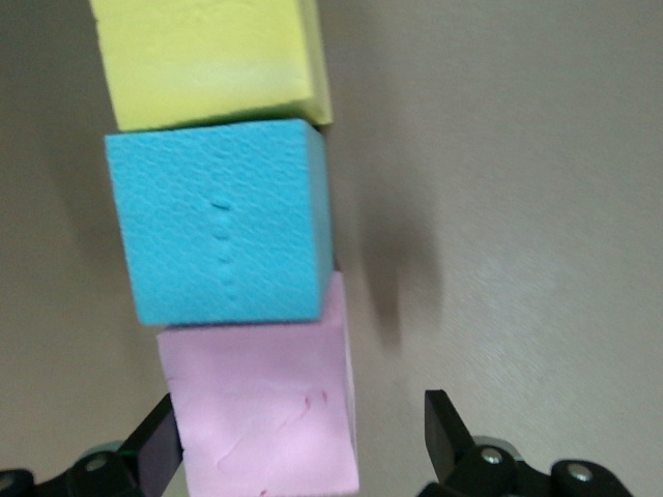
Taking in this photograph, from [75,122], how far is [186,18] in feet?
0.34

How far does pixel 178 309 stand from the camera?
4.80 inches

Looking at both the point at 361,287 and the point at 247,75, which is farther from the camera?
the point at 361,287

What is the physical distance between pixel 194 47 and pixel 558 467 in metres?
0.14

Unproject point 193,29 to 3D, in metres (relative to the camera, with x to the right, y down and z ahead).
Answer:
(-0.038, -0.060, 0.109)

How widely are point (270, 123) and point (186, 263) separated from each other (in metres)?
0.05

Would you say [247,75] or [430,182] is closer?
[247,75]

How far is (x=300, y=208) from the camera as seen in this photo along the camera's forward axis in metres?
0.11

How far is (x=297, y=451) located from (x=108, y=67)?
0.13 meters

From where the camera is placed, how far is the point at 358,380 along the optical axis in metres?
0.19

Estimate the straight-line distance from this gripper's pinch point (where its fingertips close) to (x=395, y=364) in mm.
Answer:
46

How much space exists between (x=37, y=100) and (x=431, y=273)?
0.19m

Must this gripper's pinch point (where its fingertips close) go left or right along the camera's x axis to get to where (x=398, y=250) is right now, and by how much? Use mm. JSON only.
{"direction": "right", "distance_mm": 39}

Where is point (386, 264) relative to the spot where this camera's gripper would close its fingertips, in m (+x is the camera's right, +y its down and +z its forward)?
(0.034, -0.053, 0.013)

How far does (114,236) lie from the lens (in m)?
0.19

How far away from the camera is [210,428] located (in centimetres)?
13.3

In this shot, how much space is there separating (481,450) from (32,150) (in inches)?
8.54

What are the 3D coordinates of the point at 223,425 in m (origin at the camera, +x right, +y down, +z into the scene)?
(-0.037, 0.058, 0.133)

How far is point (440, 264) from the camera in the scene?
0.572 ft

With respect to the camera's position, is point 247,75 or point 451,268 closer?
point 247,75

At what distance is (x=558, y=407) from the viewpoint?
183 millimetres

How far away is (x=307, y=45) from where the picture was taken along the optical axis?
112 mm

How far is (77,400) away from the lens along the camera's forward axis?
0.21 meters

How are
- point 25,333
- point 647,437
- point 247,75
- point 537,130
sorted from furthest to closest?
point 25,333, point 647,437, point 537,130, point 247,75

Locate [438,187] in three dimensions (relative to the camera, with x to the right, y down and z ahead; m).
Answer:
(0.044, -0.026, 0.168)

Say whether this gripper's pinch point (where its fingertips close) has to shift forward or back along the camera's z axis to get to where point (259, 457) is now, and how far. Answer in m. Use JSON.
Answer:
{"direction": "back", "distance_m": 0.028}

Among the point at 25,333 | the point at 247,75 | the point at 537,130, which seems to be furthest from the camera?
the point at 25,333
